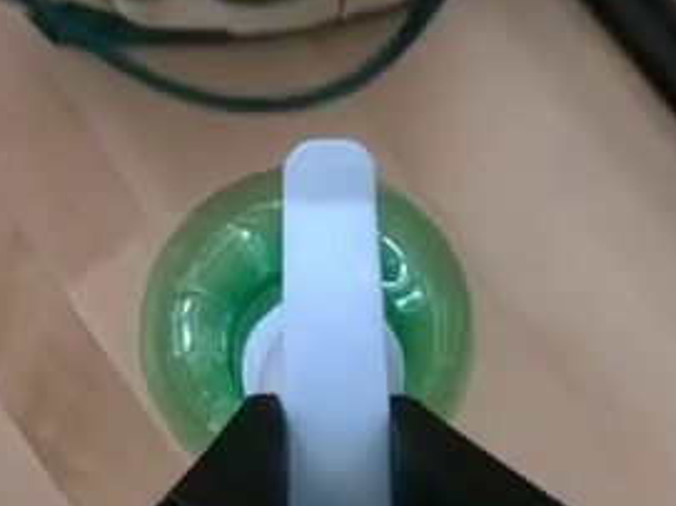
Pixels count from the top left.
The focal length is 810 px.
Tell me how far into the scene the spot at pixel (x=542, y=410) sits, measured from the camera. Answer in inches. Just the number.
12.7
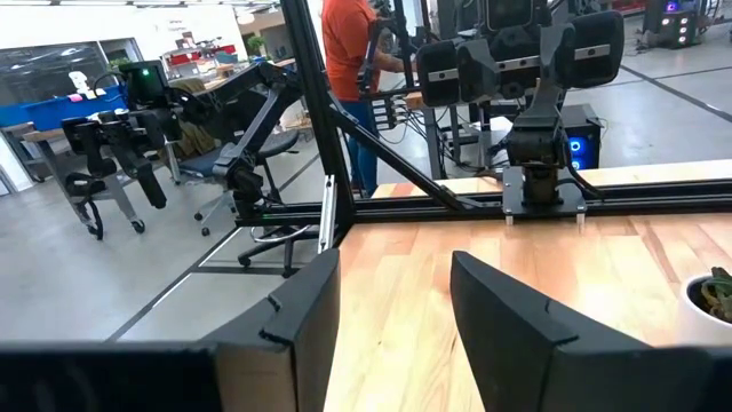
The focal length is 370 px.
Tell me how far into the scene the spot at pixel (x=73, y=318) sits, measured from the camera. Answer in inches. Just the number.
86.6
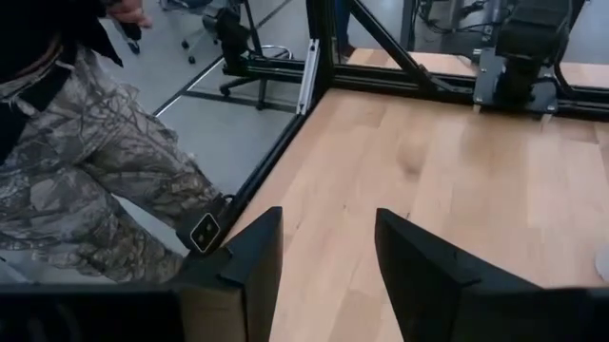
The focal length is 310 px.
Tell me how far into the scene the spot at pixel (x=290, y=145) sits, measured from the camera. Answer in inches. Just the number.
22.2
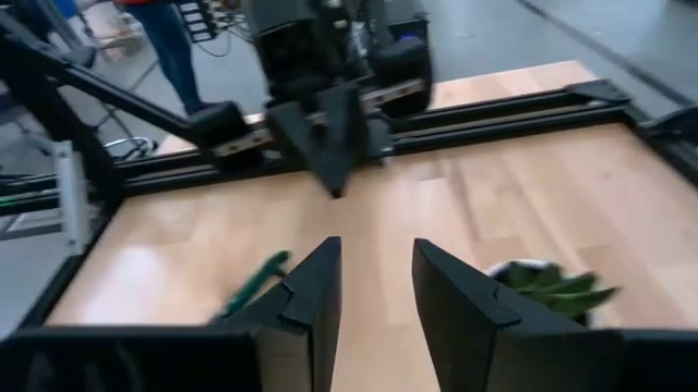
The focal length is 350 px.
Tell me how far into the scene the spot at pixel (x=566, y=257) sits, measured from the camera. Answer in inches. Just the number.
13.1
